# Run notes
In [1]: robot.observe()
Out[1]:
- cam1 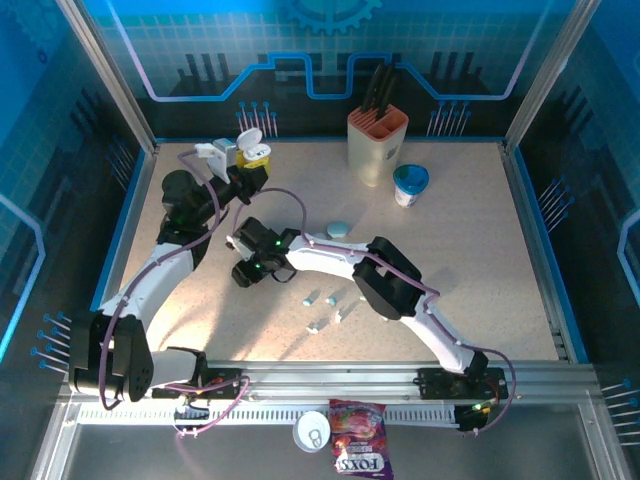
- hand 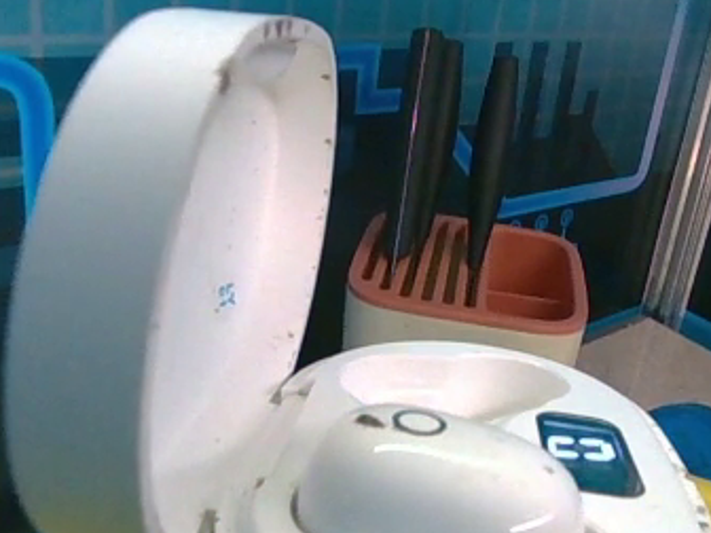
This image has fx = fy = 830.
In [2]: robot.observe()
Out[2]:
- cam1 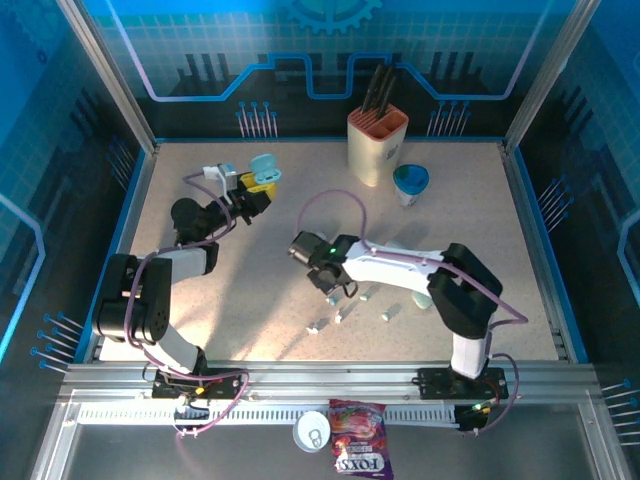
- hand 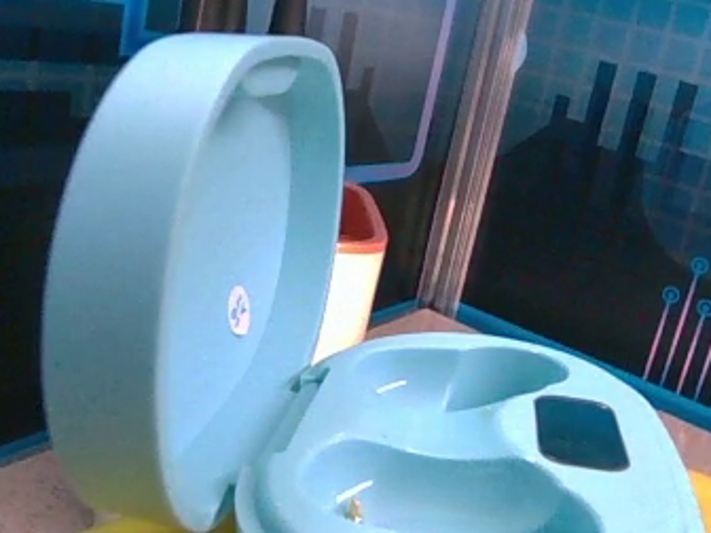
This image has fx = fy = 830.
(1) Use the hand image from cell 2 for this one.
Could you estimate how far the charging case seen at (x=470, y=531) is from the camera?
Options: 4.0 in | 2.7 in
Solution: 2.7 in
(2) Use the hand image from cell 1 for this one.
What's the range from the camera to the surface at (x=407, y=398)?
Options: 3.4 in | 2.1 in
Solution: 3.4 in
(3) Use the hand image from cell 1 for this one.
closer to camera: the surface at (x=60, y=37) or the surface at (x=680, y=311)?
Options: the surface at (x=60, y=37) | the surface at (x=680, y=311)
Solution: the surface at (x=60, y=37)
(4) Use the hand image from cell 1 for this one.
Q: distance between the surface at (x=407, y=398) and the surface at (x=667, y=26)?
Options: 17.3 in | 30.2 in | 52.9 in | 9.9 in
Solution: 30.2 in
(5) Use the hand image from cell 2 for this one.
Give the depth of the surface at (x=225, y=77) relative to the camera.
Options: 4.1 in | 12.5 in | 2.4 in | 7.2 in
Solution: 2.4 in
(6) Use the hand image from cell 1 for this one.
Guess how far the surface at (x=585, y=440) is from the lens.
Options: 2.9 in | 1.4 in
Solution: 2.9 in
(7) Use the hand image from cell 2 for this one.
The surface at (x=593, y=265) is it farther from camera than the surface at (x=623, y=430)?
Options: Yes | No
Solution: Yes
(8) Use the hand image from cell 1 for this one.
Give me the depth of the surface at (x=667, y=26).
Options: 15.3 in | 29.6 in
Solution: 29.6 in
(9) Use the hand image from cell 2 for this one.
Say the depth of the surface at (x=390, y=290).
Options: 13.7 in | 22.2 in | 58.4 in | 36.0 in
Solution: 36.0 in
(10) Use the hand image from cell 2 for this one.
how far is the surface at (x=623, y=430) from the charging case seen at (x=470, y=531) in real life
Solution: 0.8 in
